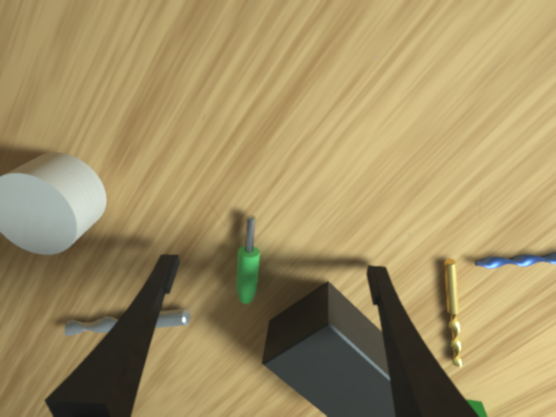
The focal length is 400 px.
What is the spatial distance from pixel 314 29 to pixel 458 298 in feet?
0.440

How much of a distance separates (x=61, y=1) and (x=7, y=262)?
133 millimetres

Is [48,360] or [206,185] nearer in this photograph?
[206,185]

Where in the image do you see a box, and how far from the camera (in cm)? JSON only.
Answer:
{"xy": [330, 355], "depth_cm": 17.0}

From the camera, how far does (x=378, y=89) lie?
14.6 centimetres

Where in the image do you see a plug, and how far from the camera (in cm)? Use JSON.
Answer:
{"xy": [248, 264], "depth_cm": 17.6}

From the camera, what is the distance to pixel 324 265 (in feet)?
0.603

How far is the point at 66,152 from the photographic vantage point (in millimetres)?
171

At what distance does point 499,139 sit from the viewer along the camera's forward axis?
0.150 meters

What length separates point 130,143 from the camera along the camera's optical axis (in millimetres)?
166

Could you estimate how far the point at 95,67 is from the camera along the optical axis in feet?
0.503

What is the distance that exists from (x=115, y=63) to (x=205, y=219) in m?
0.072

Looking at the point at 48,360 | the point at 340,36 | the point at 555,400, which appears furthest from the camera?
the point at 48,360

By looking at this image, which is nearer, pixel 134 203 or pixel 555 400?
pixel 134 203

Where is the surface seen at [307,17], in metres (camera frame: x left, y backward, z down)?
(-0.010, -0.138, -0.066)

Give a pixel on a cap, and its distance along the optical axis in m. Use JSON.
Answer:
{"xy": [49, 202], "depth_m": 0.155}

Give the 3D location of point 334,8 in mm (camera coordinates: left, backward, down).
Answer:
(-19, -135, -68)

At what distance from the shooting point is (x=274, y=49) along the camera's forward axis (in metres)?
0.143

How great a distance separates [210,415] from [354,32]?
22.5 cm

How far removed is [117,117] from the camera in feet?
0.530
